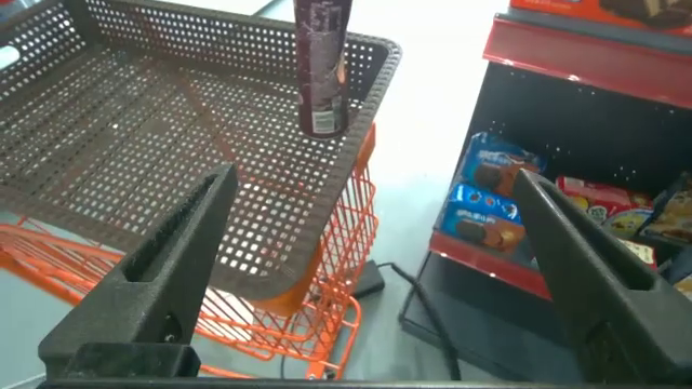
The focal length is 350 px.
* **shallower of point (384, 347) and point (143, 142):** point (143, 142)
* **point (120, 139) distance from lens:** 425 mm
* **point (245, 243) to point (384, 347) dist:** 771 mm
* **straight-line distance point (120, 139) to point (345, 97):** 278 mm
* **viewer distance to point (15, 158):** 407 mm
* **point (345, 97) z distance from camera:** 390 mm
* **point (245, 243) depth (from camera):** 338 mm
